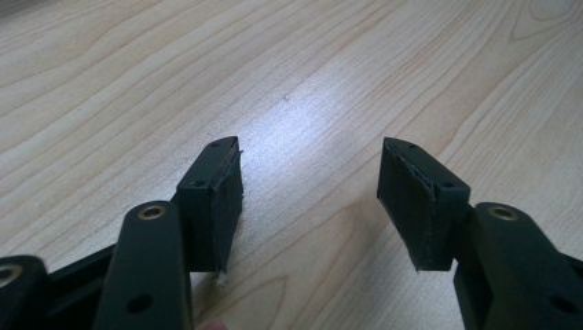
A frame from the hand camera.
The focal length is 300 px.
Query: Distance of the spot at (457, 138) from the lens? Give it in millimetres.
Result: approximately 137 mm
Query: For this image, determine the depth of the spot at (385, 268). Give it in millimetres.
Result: approximately 111 mm
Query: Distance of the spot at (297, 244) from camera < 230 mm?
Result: yes
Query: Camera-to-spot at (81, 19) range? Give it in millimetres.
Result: approximately 131 mm
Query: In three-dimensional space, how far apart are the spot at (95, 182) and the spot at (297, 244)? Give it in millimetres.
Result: approximately 76 mm
